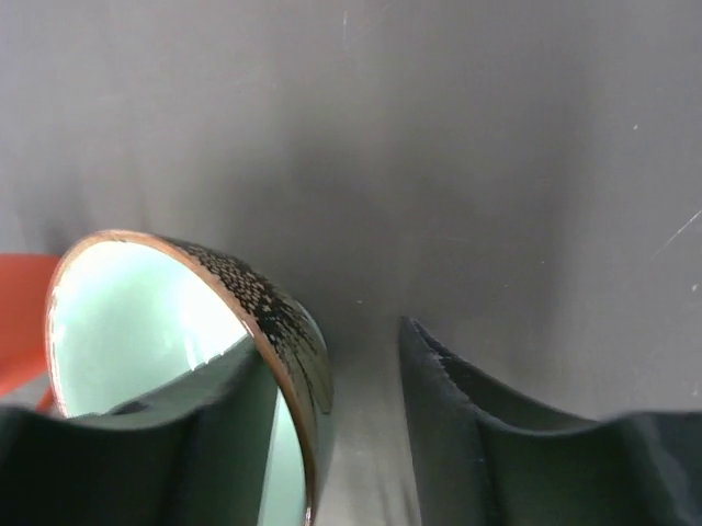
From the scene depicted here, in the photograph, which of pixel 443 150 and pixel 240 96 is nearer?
pixel 443 150

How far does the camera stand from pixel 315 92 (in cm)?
14.6

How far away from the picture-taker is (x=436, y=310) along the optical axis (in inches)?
5.63

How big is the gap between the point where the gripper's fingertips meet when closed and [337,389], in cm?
3.7

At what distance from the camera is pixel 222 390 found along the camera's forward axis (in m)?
0.08

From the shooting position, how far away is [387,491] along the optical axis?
17.2 centimetres

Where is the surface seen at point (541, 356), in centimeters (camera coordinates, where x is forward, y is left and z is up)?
(13.0, -5.8, -2.7)

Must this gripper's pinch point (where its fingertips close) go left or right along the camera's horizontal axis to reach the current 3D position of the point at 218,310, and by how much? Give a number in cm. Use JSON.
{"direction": "left", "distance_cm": 5.0}

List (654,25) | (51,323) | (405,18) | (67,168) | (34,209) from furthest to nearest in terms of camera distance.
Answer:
(34,209), (67,168), (51,323), (405,18), (654,25)

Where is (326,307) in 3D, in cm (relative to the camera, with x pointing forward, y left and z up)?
(16.5, 0.9, -1.6)

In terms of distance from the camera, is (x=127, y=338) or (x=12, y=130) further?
(x=12, y=130)

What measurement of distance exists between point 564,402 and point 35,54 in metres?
0.29

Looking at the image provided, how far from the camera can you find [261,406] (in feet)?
0.37

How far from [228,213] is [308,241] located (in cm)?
4.1

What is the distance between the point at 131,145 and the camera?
0.20m

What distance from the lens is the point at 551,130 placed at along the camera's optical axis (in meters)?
0.11

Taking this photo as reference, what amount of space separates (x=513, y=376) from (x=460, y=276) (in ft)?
0.12

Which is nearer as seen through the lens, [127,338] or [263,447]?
[263,447]

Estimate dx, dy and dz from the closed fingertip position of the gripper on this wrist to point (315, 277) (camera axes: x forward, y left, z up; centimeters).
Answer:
(1.5, 1.0, 1.6)

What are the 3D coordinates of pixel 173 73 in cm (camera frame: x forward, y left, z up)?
(17.6, 7.3, 7.9)

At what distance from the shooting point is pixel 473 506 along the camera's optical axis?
2.57 inches

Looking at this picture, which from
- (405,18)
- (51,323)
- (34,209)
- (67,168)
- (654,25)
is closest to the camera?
(654,25)

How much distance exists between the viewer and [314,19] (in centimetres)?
14.0

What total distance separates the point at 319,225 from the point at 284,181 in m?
0.02

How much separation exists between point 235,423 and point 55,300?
0.09 m

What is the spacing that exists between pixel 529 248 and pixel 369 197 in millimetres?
53

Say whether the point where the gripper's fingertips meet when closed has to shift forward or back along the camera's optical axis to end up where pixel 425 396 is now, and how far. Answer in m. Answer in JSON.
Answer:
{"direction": "back", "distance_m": 0.049}
